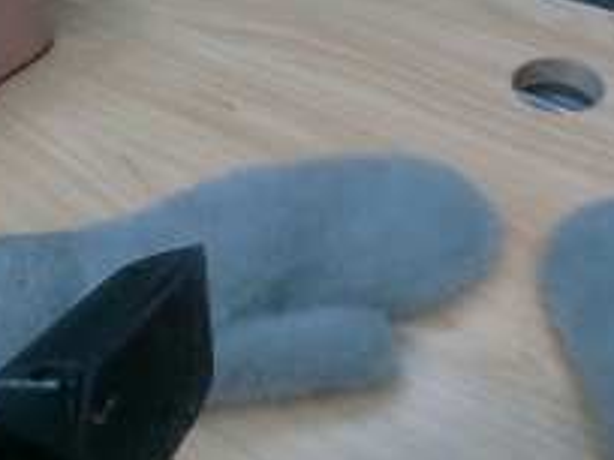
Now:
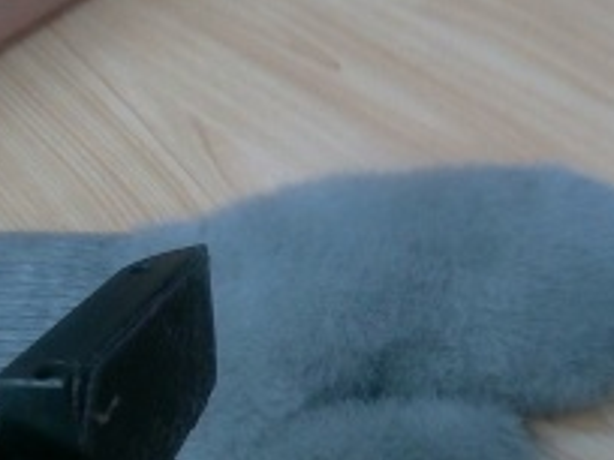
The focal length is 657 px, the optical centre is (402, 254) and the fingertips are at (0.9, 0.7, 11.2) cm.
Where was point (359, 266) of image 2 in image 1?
[259, 223]
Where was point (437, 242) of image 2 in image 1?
[314, 204]
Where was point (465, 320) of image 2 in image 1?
[339, 253]
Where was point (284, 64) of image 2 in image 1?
[191, 109]
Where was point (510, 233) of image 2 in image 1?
[366, 195]
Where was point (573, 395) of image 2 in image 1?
[420, 297]
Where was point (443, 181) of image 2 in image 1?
[317, 167]
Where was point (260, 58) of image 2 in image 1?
[171, 106]
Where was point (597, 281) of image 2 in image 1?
[430, 221]
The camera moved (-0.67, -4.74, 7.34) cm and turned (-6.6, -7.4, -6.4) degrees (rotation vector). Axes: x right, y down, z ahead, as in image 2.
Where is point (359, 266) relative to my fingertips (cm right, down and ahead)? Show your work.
In image 1: (259, 223)
Lens distortion: small
Without the rotation = (259, 223) rotated by (6.6, 7.4, 6.4) degrees = (353, 137)
Parallax in y = 137 - 266 = -129 px
Pixels from centre = 137 - 254 = -117 px
Depth = (focal length * move down - pixels from centre * move ahead) / parallax = (657 * (-4.74) - (-117) * 7.34) / (-129) = (-3114.18 - (-858.78)) / (-129) = -2255.4 / (-129) = 17.5 cm
Right of the camera = (x - centre x) * depth / focal length = (359 - 402) * 17.5 / 657 = -1.1 cm
Down from the camera = (y - centre y) * depth / focal length = (266 - 254) * 17.5 / 657 = 0.3 cm
Offset = (right, down, depth) - fingertips = (-1.1, 0.3, 17.5) - (0.9, 0.7, 11.2) = (-2.0, -0.4, 6.3) cm
Between the fingers? no
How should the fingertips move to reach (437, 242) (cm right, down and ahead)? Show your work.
In image 1: (314, 204)
Lens distortion: small
Without the rotation = (314, 204) rotated by (6.6, 7.4, 6.4) degrees = (409, 123)
Parallax in y = 123 - 242 = -119 px
Pixels from centre = 123 - 254 = -131 px
Depth = (focal length * move down - pixels from centre * move ahead) / parallax = (657 * (-4.74) - (-131) * 7.34) / (-119) = (-3114.18 - (-961.54)) / (-119) = -2152.64 / (-119) = 18.1 cm
Right of the camera = (x - centre x) * depth / focal length = (437 - 402) * 18.1 / 657 = 1.0 cm
Down from the camera = (y - centre y) * depth / focal length = (242 - 254) * 18.1 / 657 = -0.3 cm
Offset = (right, down, depth) - fingertips = (1.0, -0.3, 18.1) - (0.9, 0.7, 11.2) = (0.1, -1.0, 6.9) cm
Between the fingers? no
